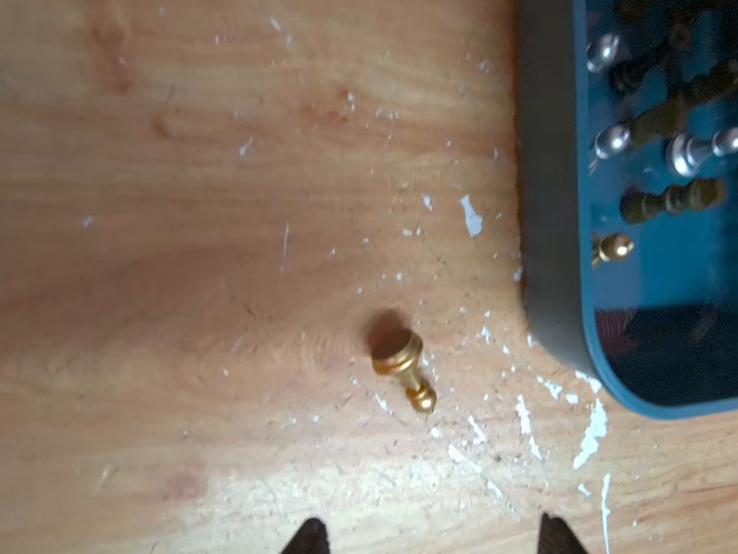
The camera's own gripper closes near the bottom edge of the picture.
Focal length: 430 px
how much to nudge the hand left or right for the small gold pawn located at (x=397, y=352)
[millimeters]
Looks like 13 millimeters left.
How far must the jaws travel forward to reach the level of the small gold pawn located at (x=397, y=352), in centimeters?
Looks like 9.6 centimeters.
